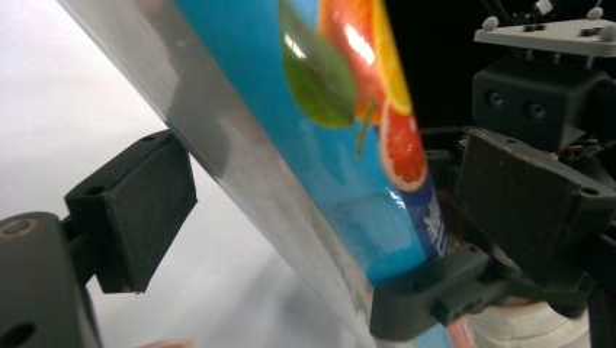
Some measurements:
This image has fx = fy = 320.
[request] Which of the spot at pixel (73, 231) and the spot at pixel (414, 280) is at the front, depth-wise?
[reply] The spot at pixel (73, 231).
[request] Which is closest to the camera between the spot at pixel (381, 148) and the spot at pixel (105, 80)?
[reply] The spot at pixel (381, 148).
[request] Determine the distance from the spot at pixel (93, 202) to the spot at pixel (499, 152). Measure in cm.
[reply] 9.1 cm.
[request] From where this photo was taken, how far away is the spot at pixel (150, 116), in cm?
[reply] 22.1 cm.
[request] Let me know the depth of the spot at pixel (499, 152). Measure in cm.
[reply] 7.8 cm.
[request] Tell me how far into the scene the spot at pixel (93, 202) sits, measured from the camera. Measure in cm.
[reply] 6.1 cm.
[request] Q: distance between the spot at pixel (150, 116) and the spot at pixel (414, 280), in cm?
[reply] 20.5 cm.
